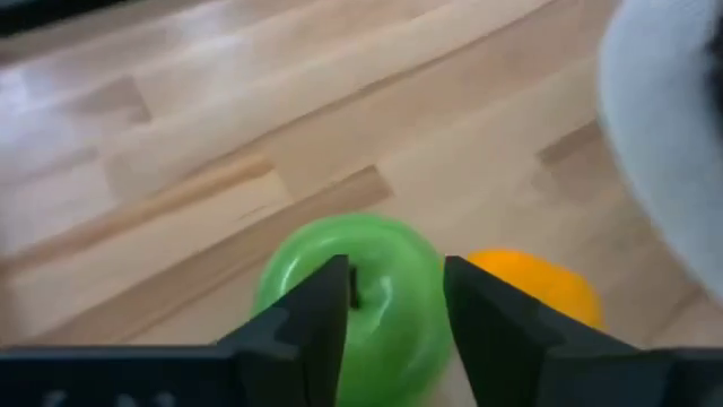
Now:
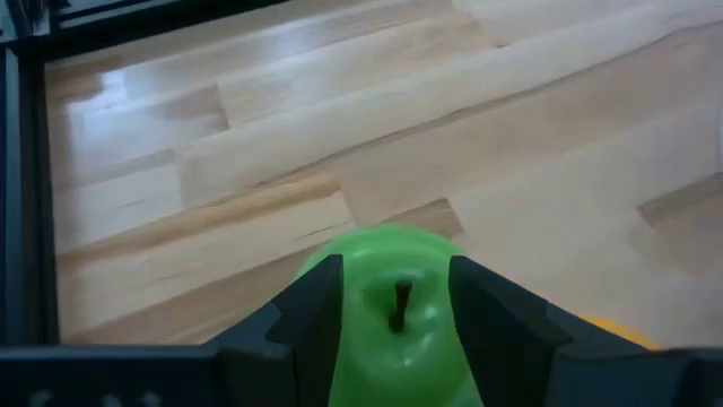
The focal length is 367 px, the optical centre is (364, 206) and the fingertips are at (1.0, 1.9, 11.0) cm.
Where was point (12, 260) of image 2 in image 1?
out of view
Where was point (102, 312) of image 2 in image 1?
[43, 319]
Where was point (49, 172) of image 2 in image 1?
out of view
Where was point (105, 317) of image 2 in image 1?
[47, 323]
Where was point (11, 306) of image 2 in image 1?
out of view
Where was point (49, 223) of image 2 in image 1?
out of view
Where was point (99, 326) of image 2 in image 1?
[42, 333]
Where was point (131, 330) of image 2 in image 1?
[77, 333]
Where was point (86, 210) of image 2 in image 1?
[5, 219]
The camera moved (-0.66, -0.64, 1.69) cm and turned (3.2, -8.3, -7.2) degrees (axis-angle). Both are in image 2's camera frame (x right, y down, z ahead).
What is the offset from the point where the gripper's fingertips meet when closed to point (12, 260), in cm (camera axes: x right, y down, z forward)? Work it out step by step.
In image 1: out of view, so can't triangulate
Depth ≈ 20.0 cm
Right of the camera ≈ -19.4 cm
Down from the camera ≈ 3.0 cm
From the fingertips = (right, down, depth) − fingertips = (-19.4, 3.0, 20.0) − (1.0, 1.9, 11.0) = (-20.4, 1.1, 9.0) cm
Would closing now pinch that exact spot? no
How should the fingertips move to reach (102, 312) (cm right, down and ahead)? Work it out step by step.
In image 1: (43, 319)
Lens distortion: small, but the parallax is too slight for a reliable depth
Depth ≈ 19.7 cm
Right of the camera ≈ -14.3 cm
Down from the camera ≈ 5.7 cm
From the fingertips = (right, down, depth) − fingertips = (-14.3, 5.7, 19.7) − (1.0, 1.9, 11.0) = (-15.3, 3.8, 8.7) cm
Would closing now pinch that exact spot? no
